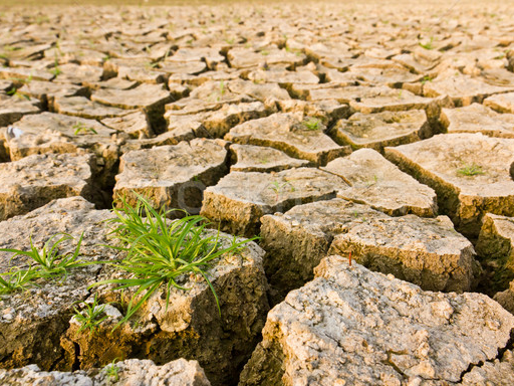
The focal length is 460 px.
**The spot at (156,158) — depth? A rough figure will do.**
~62 cm

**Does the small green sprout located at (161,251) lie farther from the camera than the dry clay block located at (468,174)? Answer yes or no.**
No

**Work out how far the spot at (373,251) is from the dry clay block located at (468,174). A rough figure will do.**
~21 cm

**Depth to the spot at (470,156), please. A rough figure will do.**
~61 cm

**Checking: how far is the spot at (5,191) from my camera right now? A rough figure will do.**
~53 cm

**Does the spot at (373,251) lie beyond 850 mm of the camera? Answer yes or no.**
No

